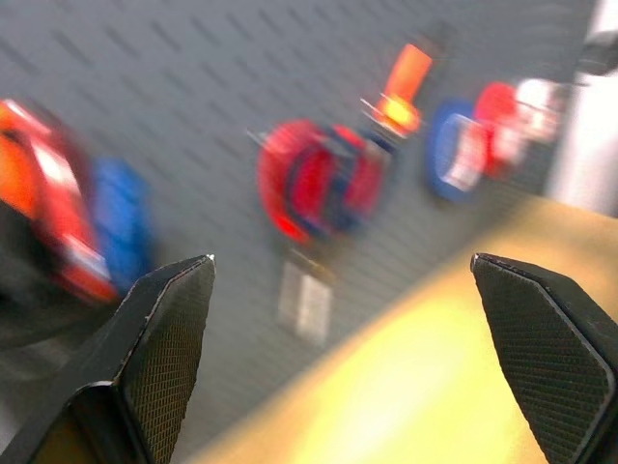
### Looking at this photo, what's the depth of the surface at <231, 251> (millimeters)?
314 mm

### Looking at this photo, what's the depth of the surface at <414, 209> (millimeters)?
459 mm

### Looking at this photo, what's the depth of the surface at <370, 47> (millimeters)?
328 mm

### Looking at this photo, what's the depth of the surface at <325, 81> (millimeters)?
313 mm

